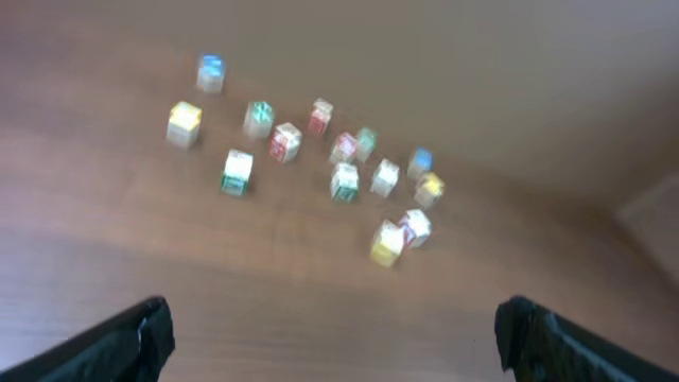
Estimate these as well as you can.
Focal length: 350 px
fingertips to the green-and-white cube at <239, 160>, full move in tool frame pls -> left 12.3 cm, down 7.9 cm and forward 32.5 cm
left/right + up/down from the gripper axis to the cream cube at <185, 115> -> left 19.8 cm and down 3.2 cm
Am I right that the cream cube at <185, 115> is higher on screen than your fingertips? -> yes
